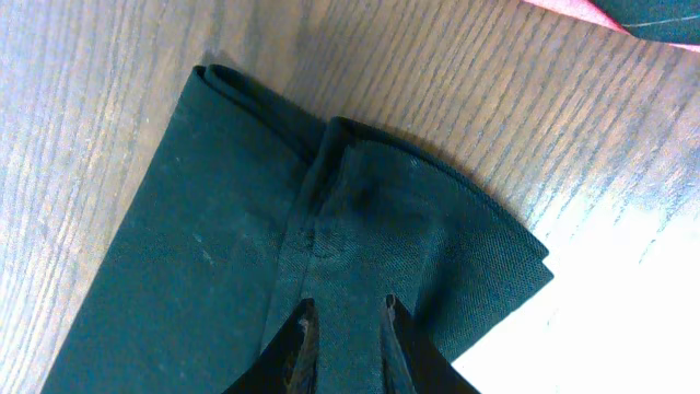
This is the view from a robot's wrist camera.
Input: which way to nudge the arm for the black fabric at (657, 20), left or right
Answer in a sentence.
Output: Measured against the claw, the black fabric at (657, 20) lies right.
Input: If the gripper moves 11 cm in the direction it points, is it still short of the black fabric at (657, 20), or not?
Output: No
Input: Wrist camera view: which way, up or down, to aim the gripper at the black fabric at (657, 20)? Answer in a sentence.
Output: From the wrist cam's viewpoint, getting the tool on the black fabric at (657, 20) means going up.
